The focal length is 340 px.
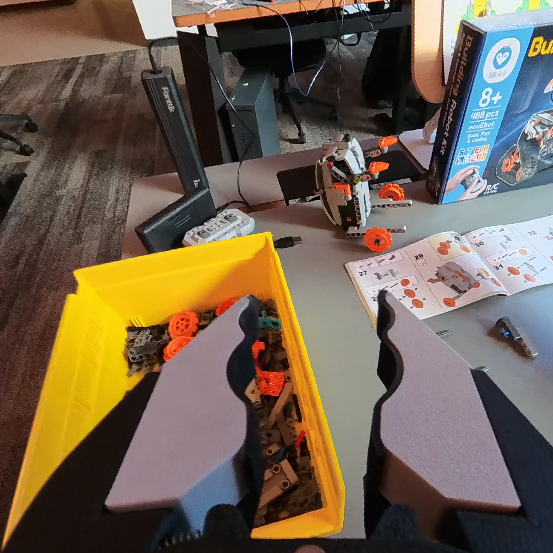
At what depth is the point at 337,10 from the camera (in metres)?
1.561

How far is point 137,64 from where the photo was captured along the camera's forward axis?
3.869 m

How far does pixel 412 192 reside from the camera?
600 millimetres

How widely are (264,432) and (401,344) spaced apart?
263 mm

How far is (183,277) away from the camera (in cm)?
41.8

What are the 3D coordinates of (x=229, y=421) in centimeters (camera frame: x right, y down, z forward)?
(-1.0, 3.3, 7.6)

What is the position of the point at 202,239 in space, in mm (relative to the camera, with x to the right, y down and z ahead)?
(-101, -46, 519)

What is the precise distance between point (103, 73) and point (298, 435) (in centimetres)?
425.4

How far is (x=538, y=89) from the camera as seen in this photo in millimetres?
457

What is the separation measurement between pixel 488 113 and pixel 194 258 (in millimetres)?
433

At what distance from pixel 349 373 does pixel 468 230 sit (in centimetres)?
31.3

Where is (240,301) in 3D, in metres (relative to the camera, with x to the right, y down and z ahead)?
(-0.012, 0.010, 0.127)

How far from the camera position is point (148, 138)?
2659 millimetres

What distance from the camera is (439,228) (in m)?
0.523

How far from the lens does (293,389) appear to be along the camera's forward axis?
35.4cm

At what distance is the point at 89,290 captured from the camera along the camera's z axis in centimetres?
40.2

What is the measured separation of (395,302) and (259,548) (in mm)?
91
